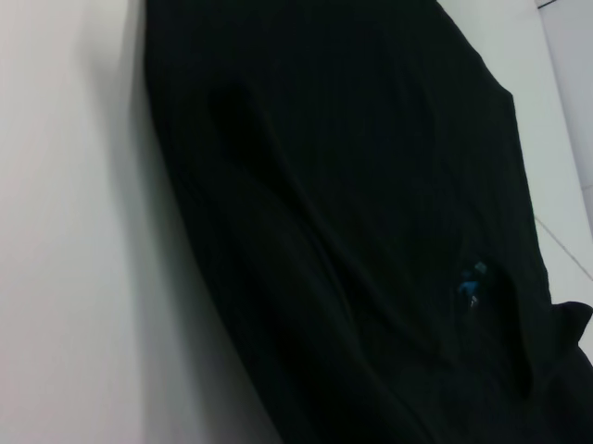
**Tell me the distance from the viewpoint to the surface at (140, 398). (in centimetres) Tell me briefly.**
The surface at (140, 398) sits about 16.8cm away.

**The surface at (164, 402) is how far from the camera (centimetres)? Tell me briefly.**
It's about 17.5cm away.

**Depth reading at the surface at (579, 148) (centimetres)? Tell me briefly.**
It's 94.2cm away.

**distance camera the surface at (19, 347)
(in centimetres) Tell me briefly.**
Roughly 14.4cm from the viewpoint.

**How far off is the surface at (72, 334) from whoever took this picture (centimetres)? Tell me briefly.**
About 15.6cm from the camera.

**I'm trying to figure out if the surface at (30, 218) or the surface at (203, 196) is closer to the camera. Which? Tell me briefly.**
The closer one is the surface at (30, 218).

